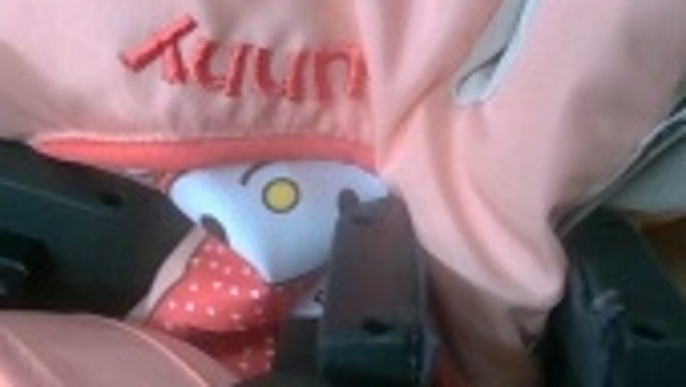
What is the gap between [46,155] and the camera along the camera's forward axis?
98 mm

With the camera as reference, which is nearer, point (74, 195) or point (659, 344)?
point (659, 344)

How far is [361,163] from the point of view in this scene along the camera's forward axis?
9.8 cm

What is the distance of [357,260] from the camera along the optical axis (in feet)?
0.279

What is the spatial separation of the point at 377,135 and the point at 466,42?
14 mm

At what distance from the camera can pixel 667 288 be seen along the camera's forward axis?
7.9cm

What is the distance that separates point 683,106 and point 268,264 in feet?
0.153

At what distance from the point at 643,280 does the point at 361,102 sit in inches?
1.36

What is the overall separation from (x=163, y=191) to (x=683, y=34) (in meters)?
0.057

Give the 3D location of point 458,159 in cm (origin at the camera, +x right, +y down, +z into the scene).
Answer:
(1.2, -0.3, 9.1)

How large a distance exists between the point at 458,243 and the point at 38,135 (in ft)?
0.155

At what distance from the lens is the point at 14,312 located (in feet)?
0.320

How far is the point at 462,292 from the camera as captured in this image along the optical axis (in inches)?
3.53

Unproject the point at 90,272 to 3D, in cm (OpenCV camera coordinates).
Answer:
(-2.8, 0.9, 9.7)

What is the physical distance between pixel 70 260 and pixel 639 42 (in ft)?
0.207

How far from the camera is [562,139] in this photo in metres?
0.085

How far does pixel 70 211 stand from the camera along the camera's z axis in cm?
9.3

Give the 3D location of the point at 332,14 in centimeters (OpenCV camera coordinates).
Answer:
(-0.1, -1.8, 9.1)

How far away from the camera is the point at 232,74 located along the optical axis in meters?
0.090
